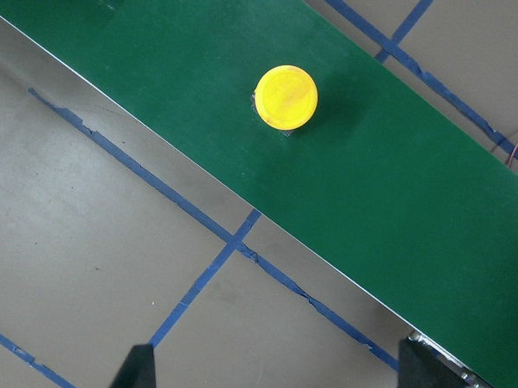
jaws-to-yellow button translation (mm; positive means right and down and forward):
17, -120, 132
